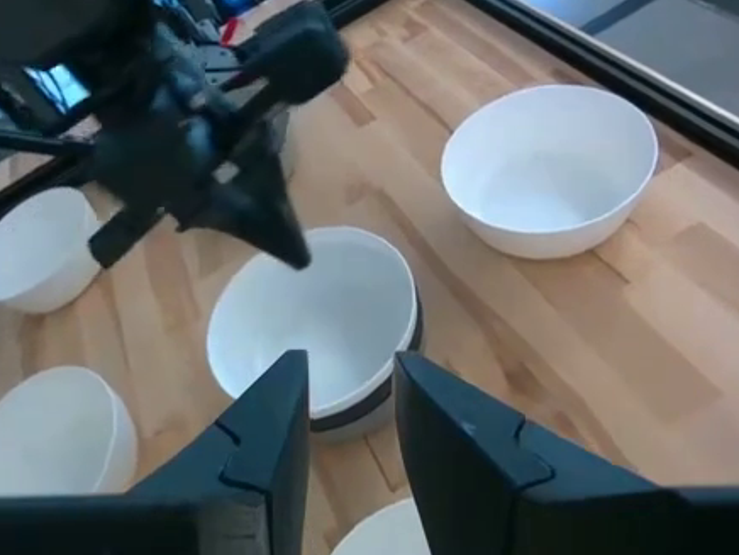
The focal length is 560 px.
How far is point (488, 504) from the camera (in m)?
0.067
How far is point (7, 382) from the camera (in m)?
0.599
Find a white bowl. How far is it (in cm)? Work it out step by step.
Position in the image: (548, 156)
Endpoints: (480, 236), (619, 97)
Size in pixels = sqrt((619 - 480)^2 + (236 - 97)^2) = 197 px
Real size: about 16.0 cm
Depth = focal length * real size / size in pixels = 560 * 16.0 / 197 = 45.5 cm
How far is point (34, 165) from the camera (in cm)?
82.5
